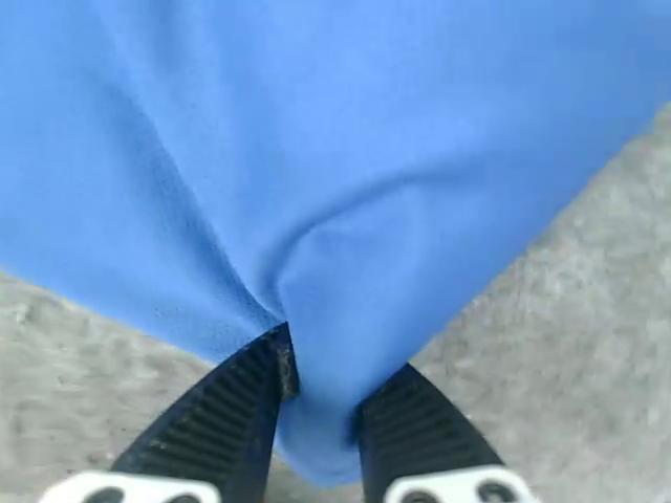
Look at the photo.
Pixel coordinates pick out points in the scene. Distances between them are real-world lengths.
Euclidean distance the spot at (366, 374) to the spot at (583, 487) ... 15.2 cm.
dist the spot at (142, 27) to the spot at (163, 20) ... 0.6 cm.
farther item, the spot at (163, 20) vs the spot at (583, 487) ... The spot at (583, 487).
